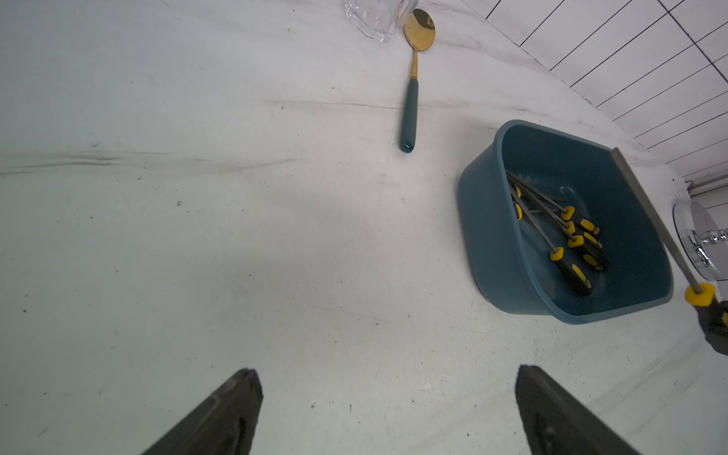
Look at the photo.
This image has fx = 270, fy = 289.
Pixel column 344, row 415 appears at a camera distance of 17 centimeters.
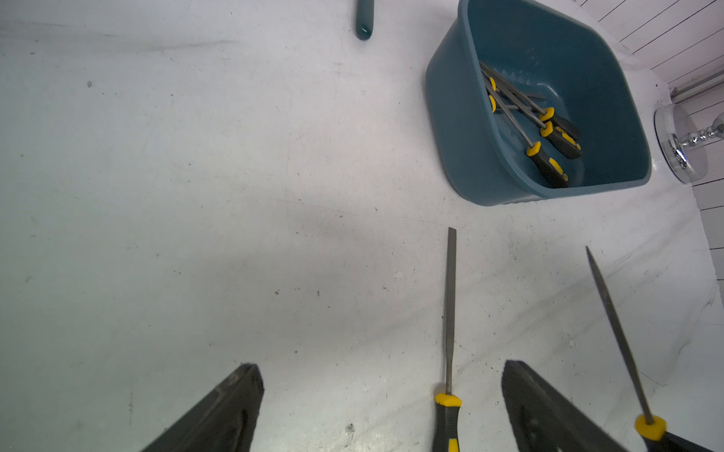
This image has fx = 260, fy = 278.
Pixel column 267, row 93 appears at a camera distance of 18 centimeters.
